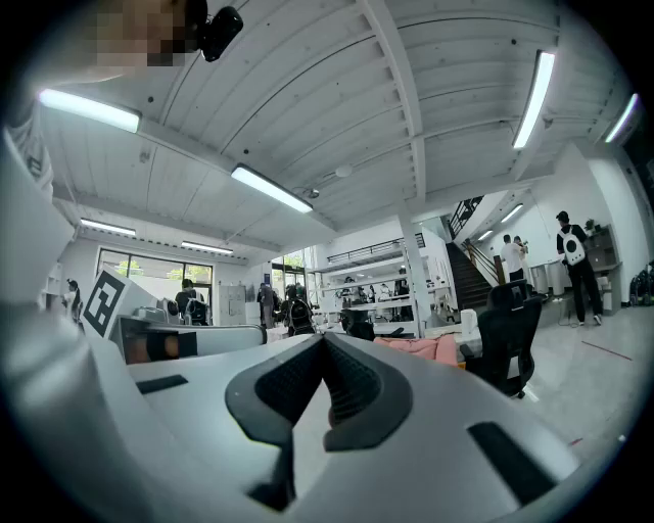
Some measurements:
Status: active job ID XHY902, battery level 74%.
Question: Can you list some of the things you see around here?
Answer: Gripper, office chairs, people, stairs, ceiling lights

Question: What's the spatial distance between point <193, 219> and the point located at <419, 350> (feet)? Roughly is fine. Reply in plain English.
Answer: roughly 13 feet

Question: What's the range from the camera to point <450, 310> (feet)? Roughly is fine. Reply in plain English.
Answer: 12 feet, roughly.

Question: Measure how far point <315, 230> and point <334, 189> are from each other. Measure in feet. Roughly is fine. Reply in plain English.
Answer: It's about 5 feet.

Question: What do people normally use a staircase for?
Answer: Moving between floors

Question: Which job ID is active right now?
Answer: The active job ID is XHY902.

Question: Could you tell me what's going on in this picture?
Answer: A fisheye view past a dark two-fingered gripper shows a bright open workspace where several people are standing around.

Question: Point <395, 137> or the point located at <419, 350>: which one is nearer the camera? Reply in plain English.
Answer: I'd say the point located at <419, 350>.

